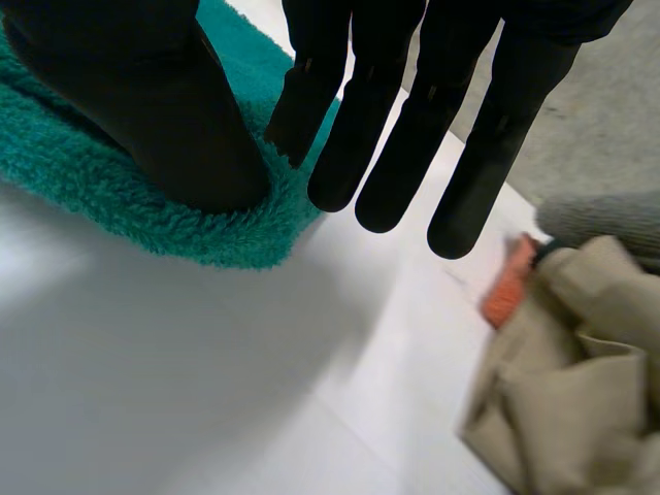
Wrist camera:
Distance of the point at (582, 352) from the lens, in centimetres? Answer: 22.3cm or so.
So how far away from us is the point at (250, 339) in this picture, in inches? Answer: I'd estimate 6.2in.
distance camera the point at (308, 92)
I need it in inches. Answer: The depth is 5.4in.
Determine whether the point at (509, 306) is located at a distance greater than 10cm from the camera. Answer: yes
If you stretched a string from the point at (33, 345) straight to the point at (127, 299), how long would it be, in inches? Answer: Roughly 1.2in in a straight line.
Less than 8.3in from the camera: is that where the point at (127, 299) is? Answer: yes
